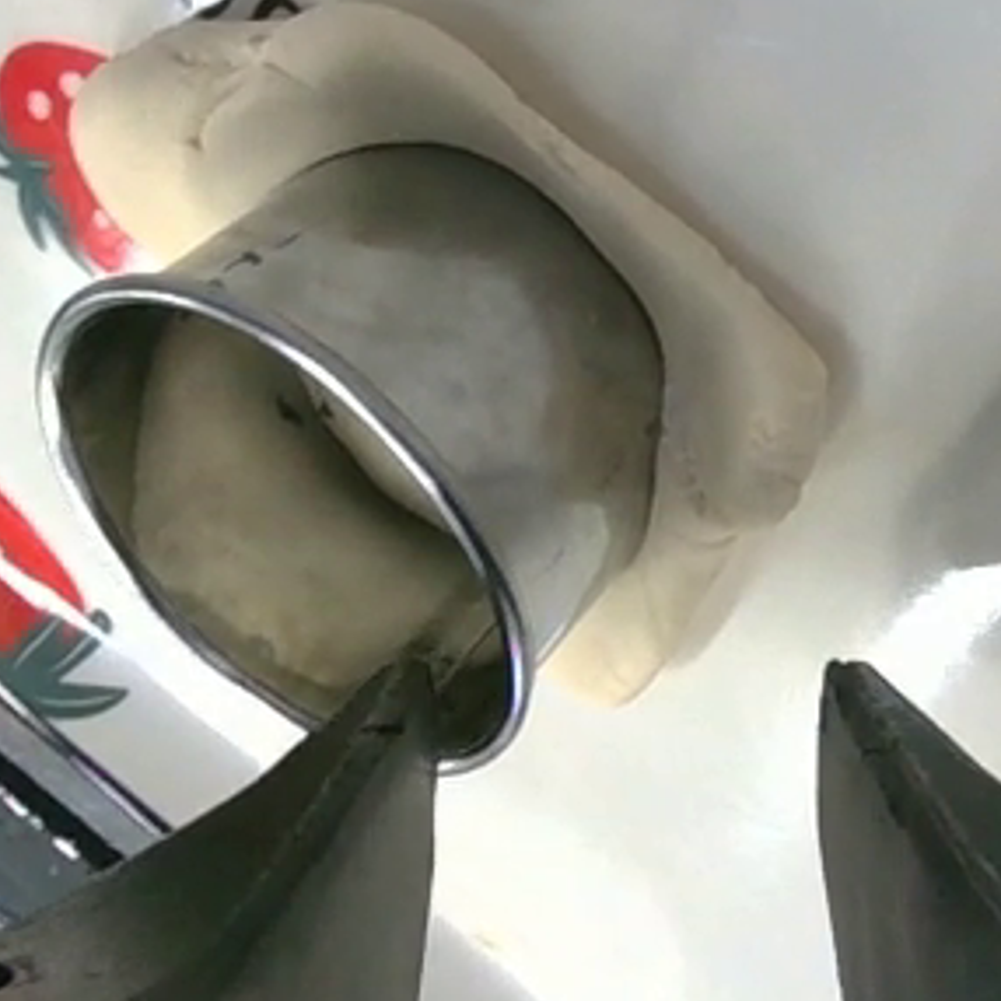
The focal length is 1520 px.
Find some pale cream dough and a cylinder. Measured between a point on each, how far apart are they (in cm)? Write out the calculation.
Pale cream dough: pixel (232, 99), depth: about 15.8 cm
Cylinder: pixel (358, 397), depth: about 13.9 cm
Difference in the image plane: about 3.7 cm
Depth difference = 15.8 - 13.9 = 1.9 cm
Total distance = sqrt(difference in the image plane^2 + depth difference^2) = sqrt(3.7^2 + 1.9^2) = 4.2 cm
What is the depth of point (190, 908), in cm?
8.6
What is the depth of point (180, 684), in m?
0.260
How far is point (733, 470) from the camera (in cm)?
16.0
